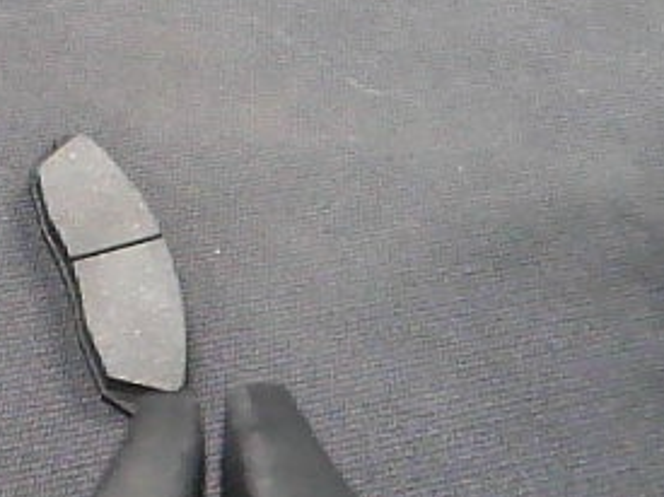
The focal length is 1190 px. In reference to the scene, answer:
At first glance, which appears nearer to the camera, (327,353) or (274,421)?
(274,421)

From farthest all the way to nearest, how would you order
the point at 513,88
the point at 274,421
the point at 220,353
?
the point at 513,88 → the point at 220,353 → the point at 274,421

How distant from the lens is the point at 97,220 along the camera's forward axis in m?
0.391

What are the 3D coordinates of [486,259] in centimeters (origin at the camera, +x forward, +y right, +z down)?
(43.6, 5.5, 0.4)

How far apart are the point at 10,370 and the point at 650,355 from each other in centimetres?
21.8

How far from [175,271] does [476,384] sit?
107mm

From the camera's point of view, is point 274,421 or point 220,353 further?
point 220,353

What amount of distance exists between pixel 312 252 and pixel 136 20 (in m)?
0.124

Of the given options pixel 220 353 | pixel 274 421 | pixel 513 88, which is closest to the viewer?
pixel 274 421

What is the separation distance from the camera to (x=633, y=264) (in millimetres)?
450

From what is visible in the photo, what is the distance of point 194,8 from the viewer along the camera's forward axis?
0.475m

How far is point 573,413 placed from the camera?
16.10 inches

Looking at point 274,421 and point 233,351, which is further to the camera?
point 233,351

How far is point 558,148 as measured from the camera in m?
0.475

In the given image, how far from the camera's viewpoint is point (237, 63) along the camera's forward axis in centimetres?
46.4

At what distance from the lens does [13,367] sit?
0.369 meters

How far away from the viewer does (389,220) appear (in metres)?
0.436

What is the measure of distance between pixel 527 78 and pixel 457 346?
135 mm

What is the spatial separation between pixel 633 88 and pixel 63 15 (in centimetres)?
23.4

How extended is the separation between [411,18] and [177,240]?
156 millimetres

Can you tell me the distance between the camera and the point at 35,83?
17.12 inches

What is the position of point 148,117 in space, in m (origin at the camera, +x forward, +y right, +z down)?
(0.438, -0.068, -0.049)

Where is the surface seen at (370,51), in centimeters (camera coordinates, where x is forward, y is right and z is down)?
(48.3, 1.6, -8.0)
